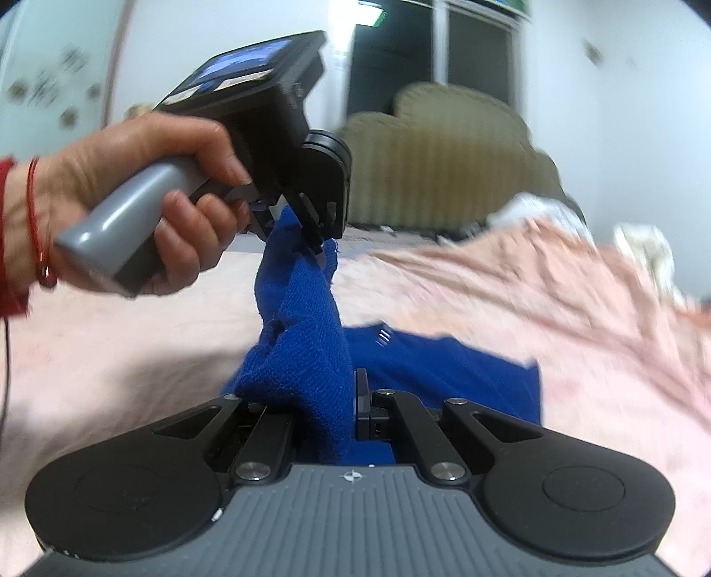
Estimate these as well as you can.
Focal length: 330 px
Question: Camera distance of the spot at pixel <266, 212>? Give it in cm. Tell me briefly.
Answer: It's 24.6 cm away.

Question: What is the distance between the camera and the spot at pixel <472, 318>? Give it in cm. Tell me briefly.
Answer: Estimated at 46.5 cm.

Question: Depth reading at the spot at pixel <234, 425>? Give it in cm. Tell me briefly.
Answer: Its depth is about 8.0 cm.

